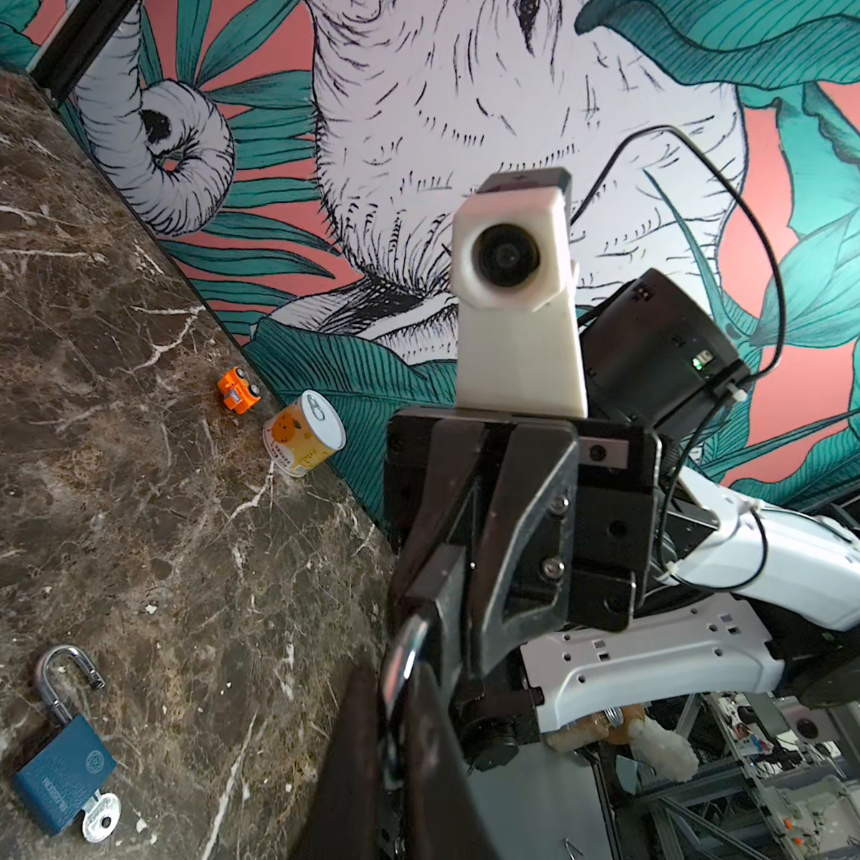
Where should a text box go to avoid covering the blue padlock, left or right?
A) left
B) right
B
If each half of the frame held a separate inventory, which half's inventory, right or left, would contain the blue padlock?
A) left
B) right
A
